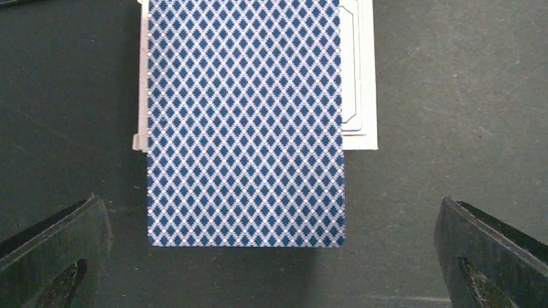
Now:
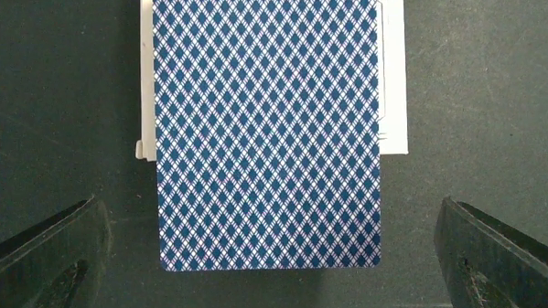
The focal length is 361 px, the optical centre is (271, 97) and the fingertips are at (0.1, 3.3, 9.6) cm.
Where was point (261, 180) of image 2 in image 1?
[238, 166]
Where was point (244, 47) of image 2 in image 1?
[225, 50]
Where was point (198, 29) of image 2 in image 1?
[186, 34]
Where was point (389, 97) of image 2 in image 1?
[359, 97]
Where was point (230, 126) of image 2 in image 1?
[212, 118]
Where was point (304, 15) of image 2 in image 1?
[277, 23]
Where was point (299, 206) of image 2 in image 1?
[272, 190]
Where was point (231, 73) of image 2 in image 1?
[214, 72]
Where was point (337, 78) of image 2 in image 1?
[305, 76]
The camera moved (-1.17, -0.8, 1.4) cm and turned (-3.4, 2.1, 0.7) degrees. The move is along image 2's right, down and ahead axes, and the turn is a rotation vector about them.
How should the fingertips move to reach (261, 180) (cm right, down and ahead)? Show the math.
Match in image 1: (238, 166)
Lens distortion: small
Corrected for the turn = (238, 166) rotated by (3.4, -2.1, -0.7) degrees = (226, 145)
Parallax in x = 226 − 261 = -35 px
Pixels from centre = 226 − 271 = -45 px
Depth = (focal length × move right − pixels from centre × move ahead) / parallax = (361 × (-1.17) − (-45) × 1.4) / (-35) = (-422.37 − (-63)) / (-35) = -359.37 / (-35) = 10.3 cm
Right of the camera = (x − centre x) × depth / focal length = (261 − 271) × 10.3 / 361 = -0.3 cm
Down from the camera = (y − centre y) × depth / focal length = (180 − 97) × 10.3 / 361 = 2.4 cm
From the fingertips = (right, down, depth) − fingertips = (-0.3, 2.4, 10.3) − (0.1, 3.3, 9.6) = (-0.4, -0.9, 0.7) cm
Would closing now pinch that exact spot? maybe
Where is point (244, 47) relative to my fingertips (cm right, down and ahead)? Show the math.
Match in image 1: (225, 50)
Lens distortion: small
Corrected for the turn = (225, 50) rotated by (3.4, -2.1, -0.7) degrees = (210, 28)
Parallax in x = 210 − 244 = -34 px
Pixels from centre = 210 − 271 = -61 px
Depth = (focal length × move right − pixels from centre × move ahead) / parallax = (361 × (-1.17) − (-61) × 1.4) / (-34) = (-422.37 − (-85.4)) / (-34) = -336.97 / (-34) = 9.9 cm
Right of the camera = (x − centre x) × depth / focal length = (244 − 271) × 9.9 / 361 = -0.7 cm
Down from the camera = (y − centre y) × depth / focal length = (47 − 97) × 9.9 / 361 = -1.4 cm
From the fingertips = (right, down, depth) − fingertips = (-0.7, -1.4, 9.9) − (0.1, 3.3, 9.6) = (-0.8, -4.7, 0.3) cm
Would closing now pinch that exact spot? no
